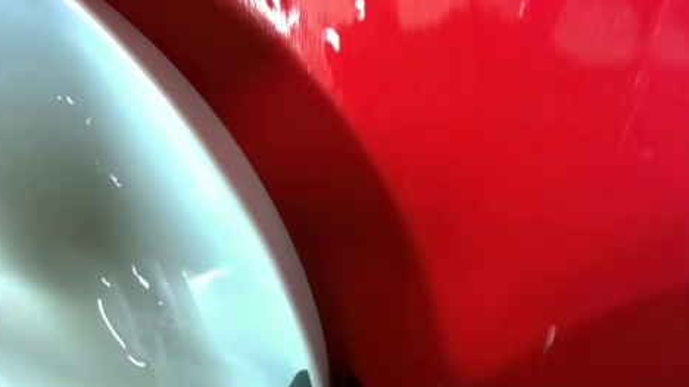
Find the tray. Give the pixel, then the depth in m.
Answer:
(567, 218), 0.072 m

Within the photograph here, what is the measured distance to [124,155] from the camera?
0.092m

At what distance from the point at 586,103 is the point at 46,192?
107mm

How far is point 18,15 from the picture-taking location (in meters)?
0.088

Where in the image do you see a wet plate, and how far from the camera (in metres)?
(52,247), 0.111 metres

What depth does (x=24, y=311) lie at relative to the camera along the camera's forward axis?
0.123 metres

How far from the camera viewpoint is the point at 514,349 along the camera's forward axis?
8.2cm

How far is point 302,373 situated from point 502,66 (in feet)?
0.199

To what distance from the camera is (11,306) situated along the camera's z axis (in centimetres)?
12.4

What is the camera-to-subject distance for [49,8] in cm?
8.5

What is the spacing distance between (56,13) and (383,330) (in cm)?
8.3

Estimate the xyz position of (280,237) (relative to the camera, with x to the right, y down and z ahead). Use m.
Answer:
(-0.012, 0.008, 0.088)

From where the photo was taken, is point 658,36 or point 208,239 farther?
point 208,239

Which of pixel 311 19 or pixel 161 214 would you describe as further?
pixel 161 214

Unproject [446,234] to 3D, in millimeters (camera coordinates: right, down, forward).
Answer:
(17, 7, 78)

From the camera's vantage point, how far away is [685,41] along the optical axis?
0.060 meters

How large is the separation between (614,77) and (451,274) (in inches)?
1.48

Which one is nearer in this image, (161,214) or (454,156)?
(454,156)

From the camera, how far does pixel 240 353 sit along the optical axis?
4.02 inches
